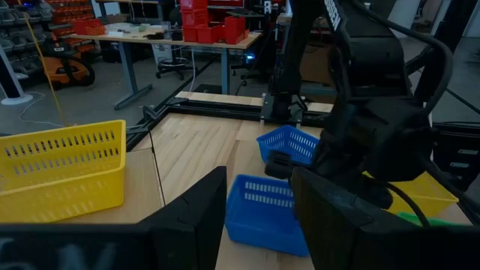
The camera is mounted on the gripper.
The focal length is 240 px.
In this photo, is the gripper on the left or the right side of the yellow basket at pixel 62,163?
right
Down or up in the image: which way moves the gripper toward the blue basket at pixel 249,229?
down
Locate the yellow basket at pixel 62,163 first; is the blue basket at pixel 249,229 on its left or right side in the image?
right
